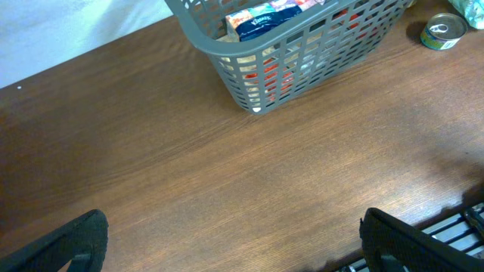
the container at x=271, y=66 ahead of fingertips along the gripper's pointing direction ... 30.8 centimetres
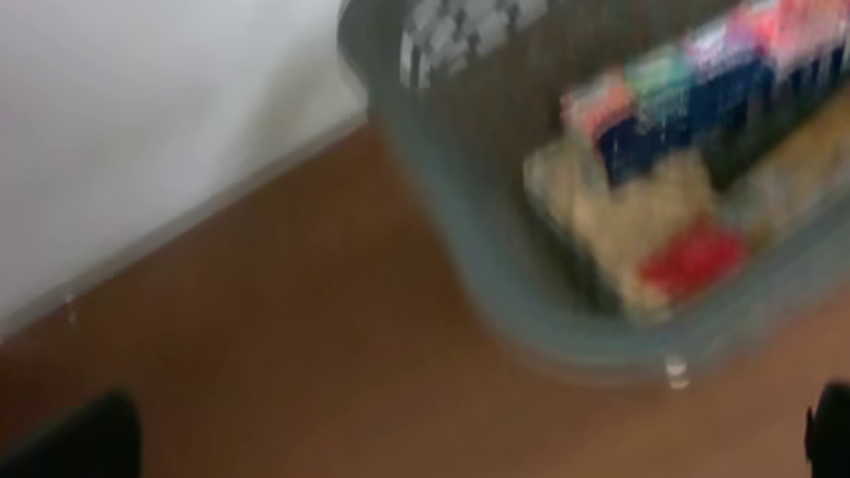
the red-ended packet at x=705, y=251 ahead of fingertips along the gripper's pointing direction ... 31.4 centimetres
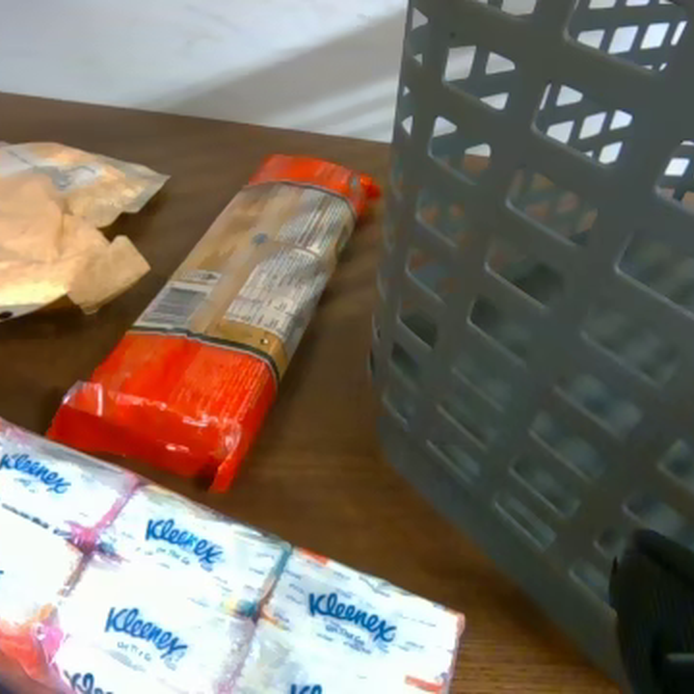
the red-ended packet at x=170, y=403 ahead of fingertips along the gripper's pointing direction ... 17.0 centimetres
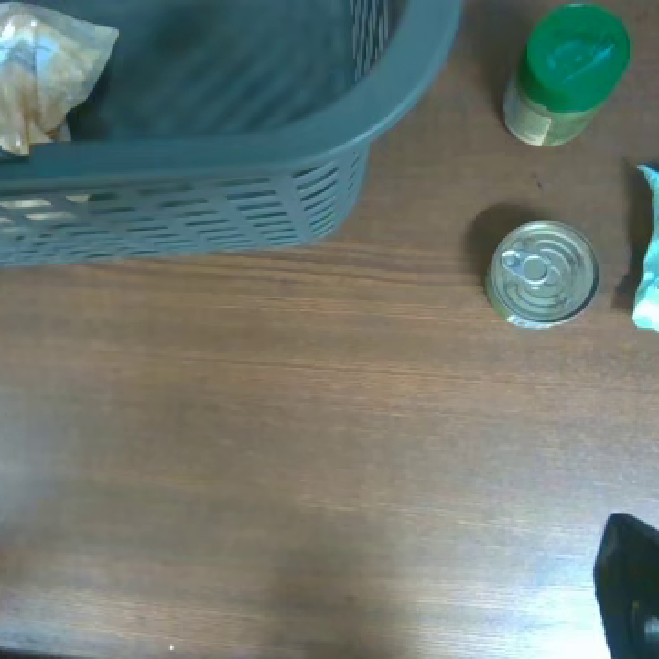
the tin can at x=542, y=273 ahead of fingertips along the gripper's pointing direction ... 33.6 centimetres
